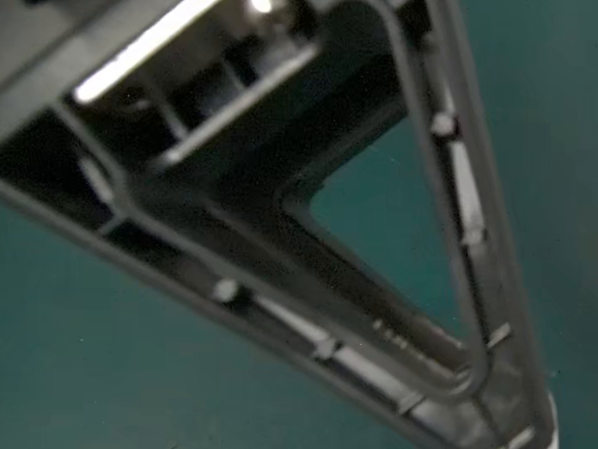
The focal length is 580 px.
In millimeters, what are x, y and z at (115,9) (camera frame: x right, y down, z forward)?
(-19, -23, 78)

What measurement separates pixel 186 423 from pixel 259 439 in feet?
0.135

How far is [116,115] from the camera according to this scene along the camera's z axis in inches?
3.33

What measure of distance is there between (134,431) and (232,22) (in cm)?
32.2

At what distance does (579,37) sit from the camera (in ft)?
1.772

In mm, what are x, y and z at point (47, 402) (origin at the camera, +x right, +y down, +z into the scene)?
(-128, 92, 382)

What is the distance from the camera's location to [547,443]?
80 millimetres

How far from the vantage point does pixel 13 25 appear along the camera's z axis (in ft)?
0.273

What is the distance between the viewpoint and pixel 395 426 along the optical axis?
8.6cm

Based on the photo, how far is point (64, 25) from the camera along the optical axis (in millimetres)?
81

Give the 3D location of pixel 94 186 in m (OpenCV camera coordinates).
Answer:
(-0.024, -0.005, 0.088)

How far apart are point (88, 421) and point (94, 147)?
319 mm

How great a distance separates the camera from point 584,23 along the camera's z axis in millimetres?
552

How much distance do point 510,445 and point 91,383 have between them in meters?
0.338

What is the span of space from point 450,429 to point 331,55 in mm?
54

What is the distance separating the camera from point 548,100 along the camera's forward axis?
1.608ft

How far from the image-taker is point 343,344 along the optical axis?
0.292 ft
